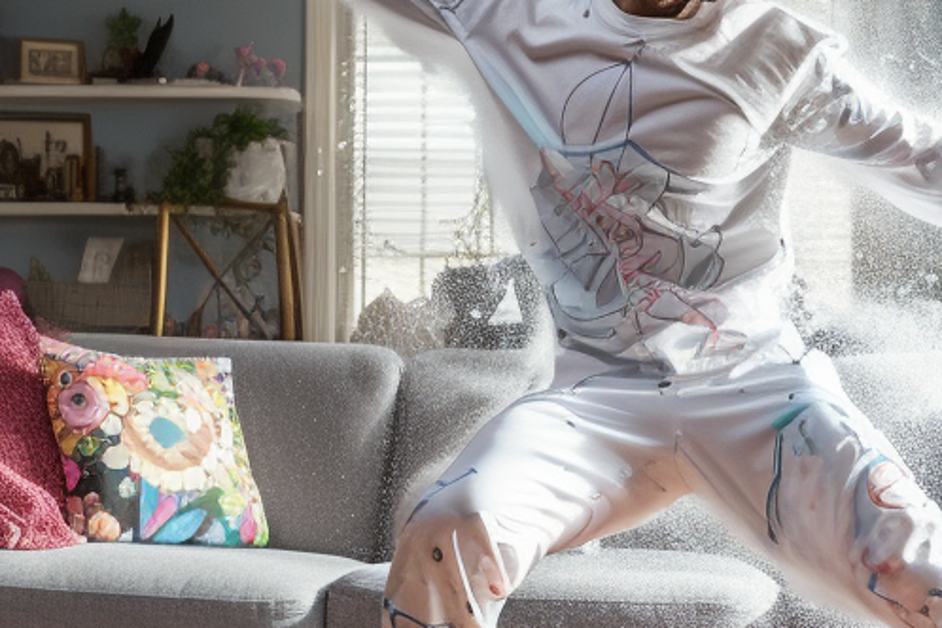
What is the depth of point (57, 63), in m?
6.383
